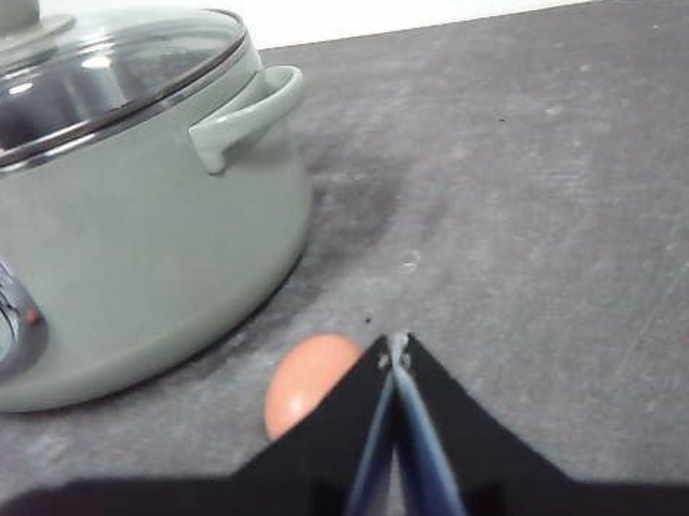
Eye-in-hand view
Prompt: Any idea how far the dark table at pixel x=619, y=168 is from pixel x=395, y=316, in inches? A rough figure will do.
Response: Around 7 inches.

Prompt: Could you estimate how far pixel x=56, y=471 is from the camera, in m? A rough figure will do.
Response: It's about 0.32 metres away.

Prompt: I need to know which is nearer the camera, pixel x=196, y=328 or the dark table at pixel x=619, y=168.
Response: Pixel x=196, y=328 is in front.

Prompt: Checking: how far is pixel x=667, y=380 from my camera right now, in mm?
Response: The camera is 263 millimetres from pixel x=667, y=380.

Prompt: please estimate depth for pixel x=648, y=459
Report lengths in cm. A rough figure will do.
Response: Roughly 24 centimetres.

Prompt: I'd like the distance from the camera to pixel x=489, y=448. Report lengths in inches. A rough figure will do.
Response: The camera is 3 inches from pixel x=489, y=448.

